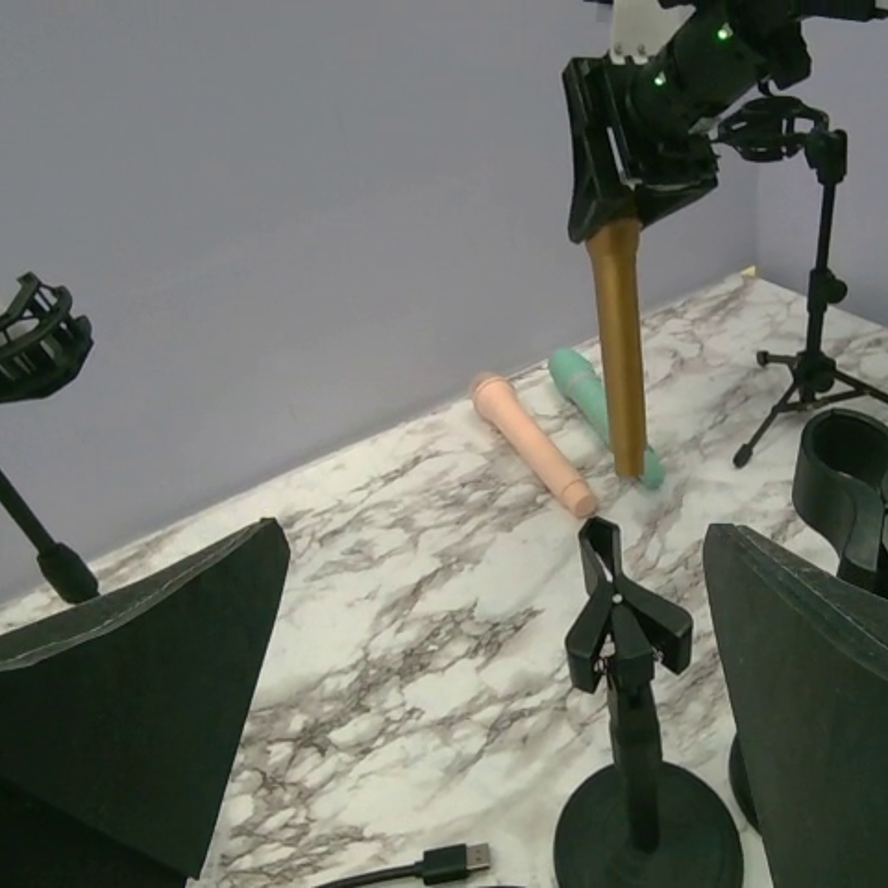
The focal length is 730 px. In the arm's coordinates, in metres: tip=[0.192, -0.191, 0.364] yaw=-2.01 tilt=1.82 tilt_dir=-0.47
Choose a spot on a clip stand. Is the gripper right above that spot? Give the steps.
Clip stand: pixel (642, 824)
Where the gripper would land: below the picture
Offset right in the picture ~ 0.028 m
Offset up in the picture ~ 0.091 m
Picture right, in the arm's axes = (cos(yaw), sin(yaw)) = (cos(-2.01), sin(-2.01)) = (-0.425, -0.905)
Picture up, in the arm's axes = (-sin(yaw), cos(yaw)) = (0.905, -0.425)
Move = offset right * picture right + offset up * picture up = 0.028 * (-0.425, -0.905) + 0.091 * (0.905, -0.425) = (0.070, -0.064) m
New position = tip + move = (0.192, -0.191) + (0.070, -0.064) = (0.262, -0.255) m
Length of the move = sqrt(0.070**2 + (-0.064)**2) = 0.095 m
Lined up (within 0.02 m)? 0.095 >= 0.02, so no
